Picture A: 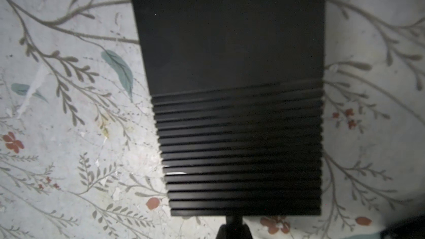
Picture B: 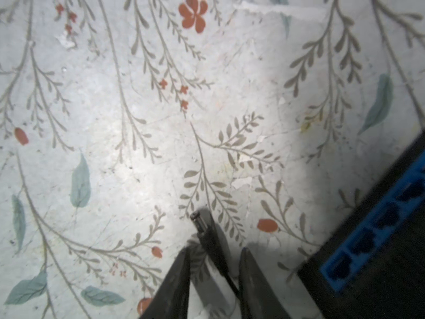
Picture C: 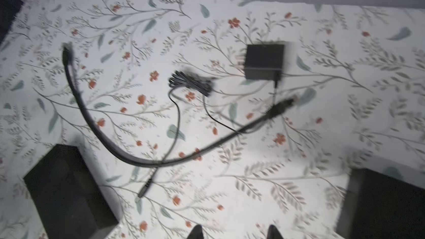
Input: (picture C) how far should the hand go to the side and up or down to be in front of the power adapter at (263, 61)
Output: 3.8 centimeters to the right and 7.0 centimeters up
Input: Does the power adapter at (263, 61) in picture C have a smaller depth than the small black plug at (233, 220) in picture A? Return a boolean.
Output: False
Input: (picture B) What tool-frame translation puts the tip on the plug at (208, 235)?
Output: 0.2 centimeters to the left, 1.1 centimeters up and 0.5 centimeters forward
